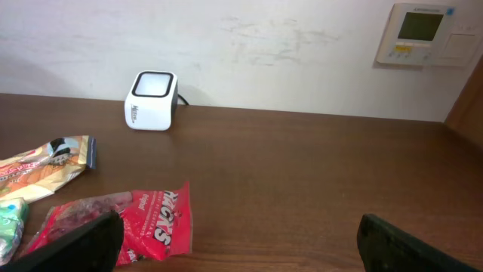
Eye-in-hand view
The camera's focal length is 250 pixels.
The off-center distance of the snack bag @ (38,171) from the gripper centerline is 272 mm left.
Measured left/right from the fingertips, the green packet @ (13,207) sits 250 mm left.
The remaining forward travel before the fingers are even with the green packet is 137 mm.
Counting only the direction the gripper points, the snack bag @ (38,171) is ahead of the jaw tips by 202 mm.
